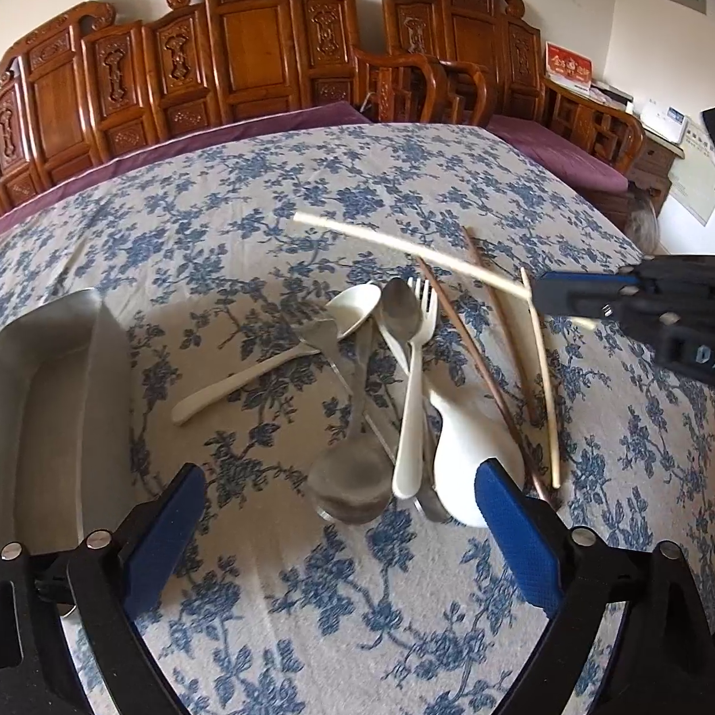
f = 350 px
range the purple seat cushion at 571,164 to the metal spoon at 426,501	100.3 cm
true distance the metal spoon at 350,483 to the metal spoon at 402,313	11.6 cm
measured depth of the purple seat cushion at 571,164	69.5 cm
